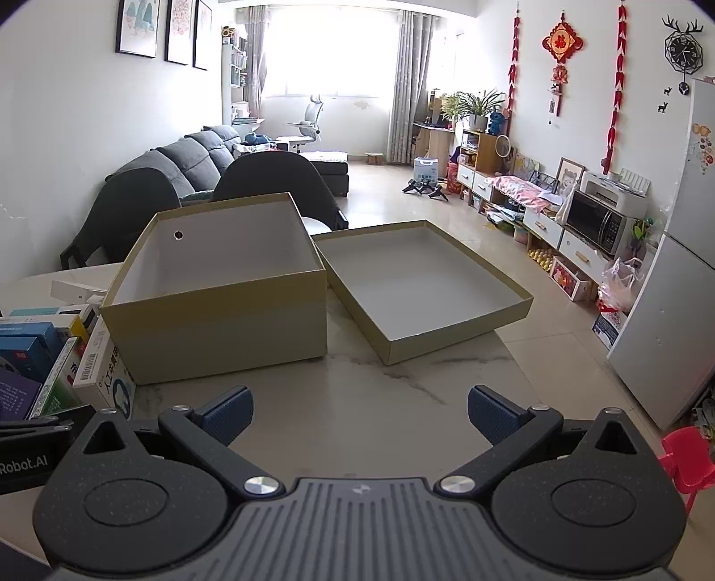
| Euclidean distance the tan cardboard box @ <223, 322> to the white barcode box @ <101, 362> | 0.14 metres. |
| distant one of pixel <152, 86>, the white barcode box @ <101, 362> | Pixel <152, 86>. |
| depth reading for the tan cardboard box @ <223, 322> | 0.31 metres. |
